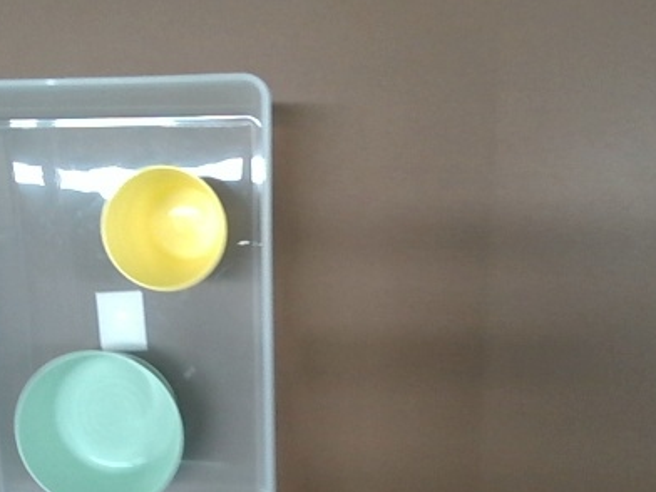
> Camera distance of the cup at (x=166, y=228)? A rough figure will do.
47 centimetres
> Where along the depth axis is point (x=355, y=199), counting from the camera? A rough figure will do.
48 centimetres
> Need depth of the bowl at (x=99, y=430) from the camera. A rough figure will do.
49 centimetres
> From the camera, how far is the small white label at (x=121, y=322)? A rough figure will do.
49 centimetres
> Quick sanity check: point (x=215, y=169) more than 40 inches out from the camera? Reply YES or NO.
NO
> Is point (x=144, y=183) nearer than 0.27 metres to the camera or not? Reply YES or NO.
NO
